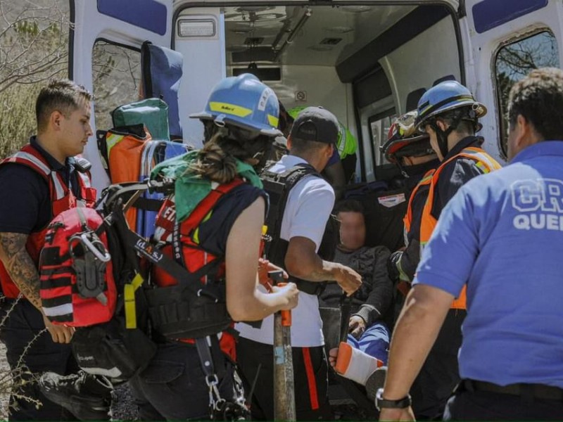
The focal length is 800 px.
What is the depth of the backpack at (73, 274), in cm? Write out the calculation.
Edge pixels: (66, 210), (85, 327)
Actual span ≈ 37.3 cm
Apparent span = √((85 − 66)² + (327 − 210)²) = 119 px
Depth = focal length × actual span / apparent span = 800 × 37.3 / 119 = 250.8 cm
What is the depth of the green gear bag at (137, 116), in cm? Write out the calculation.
Edge pixels: (111, 118), (168, 118)
Actual span ≈ 28.3 cm
Apparent span = 168 − 111 = 57 px
Depth = focal length × actual span / apparent span = 800 × 28.3 / 57 = 397.2 cm
